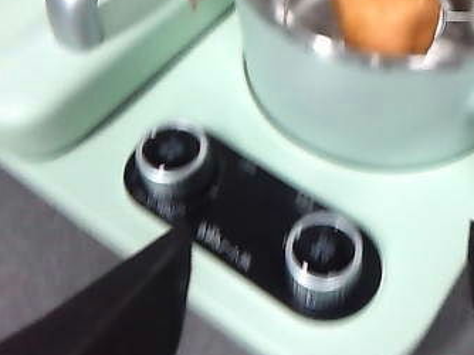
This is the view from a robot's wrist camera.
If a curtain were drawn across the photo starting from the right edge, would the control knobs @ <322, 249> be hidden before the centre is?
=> Yes.
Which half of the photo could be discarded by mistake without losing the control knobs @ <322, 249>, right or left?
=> Left.
